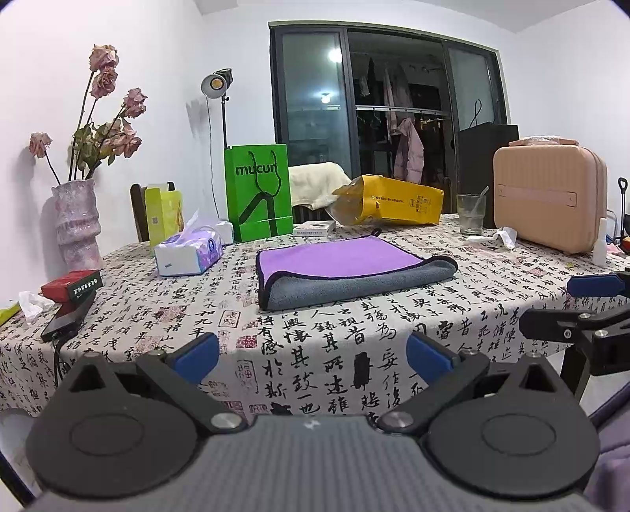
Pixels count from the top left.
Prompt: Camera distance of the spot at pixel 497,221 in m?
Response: 0.670 metres

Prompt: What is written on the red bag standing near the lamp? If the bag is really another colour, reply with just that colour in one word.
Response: Green

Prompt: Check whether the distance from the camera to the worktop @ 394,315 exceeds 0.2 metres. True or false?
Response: true

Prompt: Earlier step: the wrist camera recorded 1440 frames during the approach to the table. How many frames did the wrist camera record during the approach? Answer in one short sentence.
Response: The wrist camera recorded 1440 frames.

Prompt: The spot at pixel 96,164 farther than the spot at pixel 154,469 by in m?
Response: 0.523 metres

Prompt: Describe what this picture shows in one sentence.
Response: A robot gripper faces a table draped in a cloth printed with Chinese characters, holding a vase of flowers, bags, a tissue pack, a cloth with a purple side and a pink case, with a sliding-door closet behind it.

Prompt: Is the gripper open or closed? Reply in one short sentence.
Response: The gripper is open, with its blue-tipped fingers spread apart.

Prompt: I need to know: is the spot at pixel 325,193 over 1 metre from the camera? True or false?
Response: true

